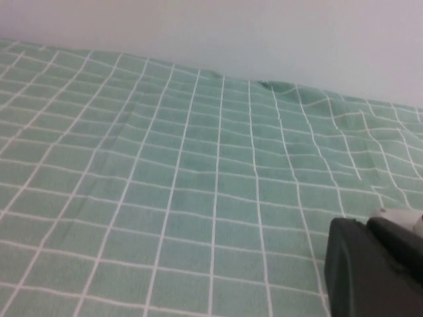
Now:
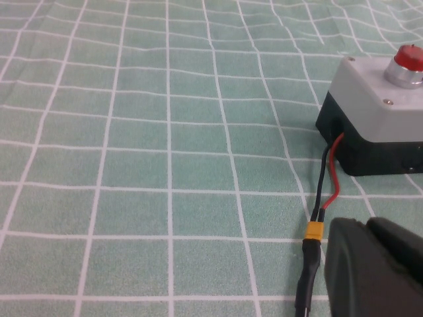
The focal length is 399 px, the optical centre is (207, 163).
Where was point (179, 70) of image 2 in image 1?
[225, 195]
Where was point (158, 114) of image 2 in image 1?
[204, 236]
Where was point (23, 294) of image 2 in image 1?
out of view
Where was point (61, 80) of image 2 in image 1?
[125, 198]
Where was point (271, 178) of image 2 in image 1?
[304, 314]
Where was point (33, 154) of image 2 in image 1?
[95, 268]
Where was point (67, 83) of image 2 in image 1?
[129, 201]
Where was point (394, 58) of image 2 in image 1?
[422, 215]
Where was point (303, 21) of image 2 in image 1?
[340, 152]
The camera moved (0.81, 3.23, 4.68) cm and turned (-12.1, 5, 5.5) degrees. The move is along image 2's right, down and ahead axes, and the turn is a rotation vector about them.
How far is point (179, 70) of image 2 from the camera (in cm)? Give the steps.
In image 1: (225, 195)
Lens distortion: small
Without the rotation = (225, 195) rotated by (12.1, -5, -5.5) degrees = (189, 110)
Parallax in y = 110 - 70 = 40 px
Pixels from centre = 110 - 163 = -53 px
Depth = (focal length × move down - pixels from centre × move ahead) / parallax = (399 × 3.23 - (-53) × 4.68) / 40 = (1288.77 - (-248.04)) / 40 = 1536.81 / 40 = 38.4 cm
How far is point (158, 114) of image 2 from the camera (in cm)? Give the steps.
In image 1: (204, 236)
Lens distortion: small
Without the rotation = (204, 236) rotated by (12.1, -5, -5.5) degrees = (172, 153)
Parallax in y = 153 - 114 = 39 px
Pixels from centre = 153 - 163 = -10 px
Depth = (focal length × move down - pixels from centre × move ahead) / parallax = (399 × 3.23 - (-10) × 4.68) / 39 = (1288.77 - (-46.8)) / 39 = 1335.57 / 39 = 34.2 cm
